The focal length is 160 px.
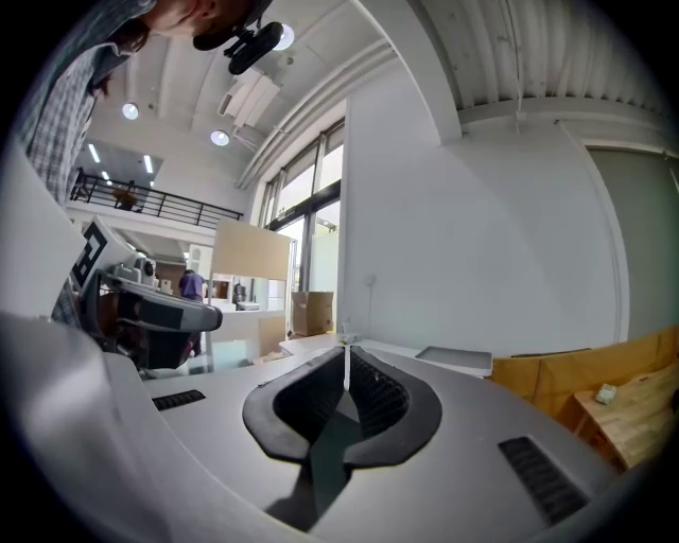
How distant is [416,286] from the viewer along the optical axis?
113.0cm

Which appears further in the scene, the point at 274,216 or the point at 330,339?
the point at 274,216

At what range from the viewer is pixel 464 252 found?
0.93m

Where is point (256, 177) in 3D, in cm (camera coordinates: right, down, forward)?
(-307.1, -317.7, 461.5)

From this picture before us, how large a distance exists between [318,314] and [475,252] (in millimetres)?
1420

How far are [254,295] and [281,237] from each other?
2625mm

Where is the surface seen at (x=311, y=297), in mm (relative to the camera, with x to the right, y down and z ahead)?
(-328, 259, 1489)

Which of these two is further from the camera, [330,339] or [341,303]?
[341,303]

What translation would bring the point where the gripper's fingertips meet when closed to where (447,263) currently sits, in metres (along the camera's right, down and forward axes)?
(0.708, -0.100, 0.895)

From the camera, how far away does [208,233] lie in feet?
10.03

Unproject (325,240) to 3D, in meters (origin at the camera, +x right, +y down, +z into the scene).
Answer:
(-0.308, -0.448, 2.341)

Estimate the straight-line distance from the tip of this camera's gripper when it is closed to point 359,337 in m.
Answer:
1.17

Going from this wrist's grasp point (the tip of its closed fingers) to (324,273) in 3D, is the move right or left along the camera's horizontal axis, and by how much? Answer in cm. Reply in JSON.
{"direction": "left", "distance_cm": 30.5}

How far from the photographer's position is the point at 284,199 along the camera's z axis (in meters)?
3.63

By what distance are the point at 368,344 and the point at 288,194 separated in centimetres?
376.2

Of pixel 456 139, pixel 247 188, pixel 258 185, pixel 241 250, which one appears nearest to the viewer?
pixel 456 139

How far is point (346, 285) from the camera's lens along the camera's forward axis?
1568 mm

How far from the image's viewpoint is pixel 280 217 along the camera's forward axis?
3.31m

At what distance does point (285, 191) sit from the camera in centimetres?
370.0

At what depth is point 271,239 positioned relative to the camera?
208.2cm

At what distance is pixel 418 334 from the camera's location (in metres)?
1.07

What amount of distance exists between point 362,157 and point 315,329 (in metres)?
1.94

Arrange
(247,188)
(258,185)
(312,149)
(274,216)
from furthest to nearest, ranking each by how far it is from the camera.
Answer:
1. (247,188)
2. (258,185)
3. (274,216)
4. (312,149)

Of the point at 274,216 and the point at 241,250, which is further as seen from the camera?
the point at 274,216

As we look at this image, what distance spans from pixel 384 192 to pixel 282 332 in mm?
2135

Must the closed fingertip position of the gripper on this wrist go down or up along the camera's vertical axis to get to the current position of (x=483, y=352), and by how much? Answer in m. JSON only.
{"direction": "down", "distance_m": 0.412}

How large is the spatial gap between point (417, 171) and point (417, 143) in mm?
330
